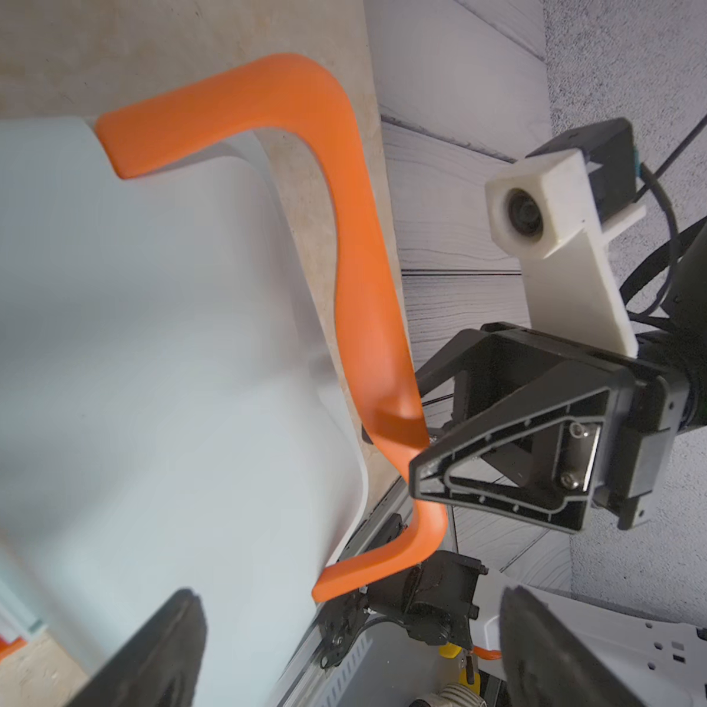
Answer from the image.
Operator: The orange handle @ [281, 92]: how do the jaws need to move on all three axes to get there?
[a] 15mm left, 102mm down and 68mm forward
[b] 15mm left, 102mm up and 68mm forward
Robot: [b]
